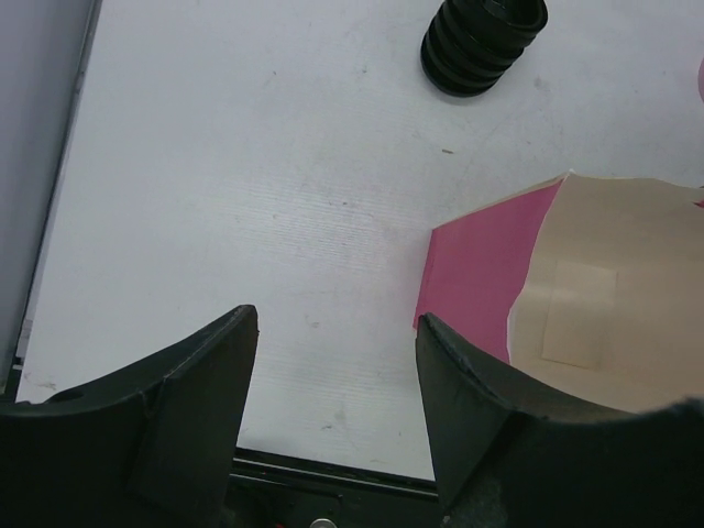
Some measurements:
Please report the distance between the lens and the spot at (180, 370). A rough figure will do. Answer: 4 in
From this vantage point, how far off is the spot at (25, 141)? A rough figure will do. Answer: 17 in
If I'm looking through this camera, how far away is the spot at (41, 244)? A rough figure will do. Answer: 18 in
What is the depth value of the spot at (427, 153)? A rough figure will do. Answer: 18 in
Please report the distance between the lens and the spot at (81, 374). A rough figure will do. Answer: 17 in
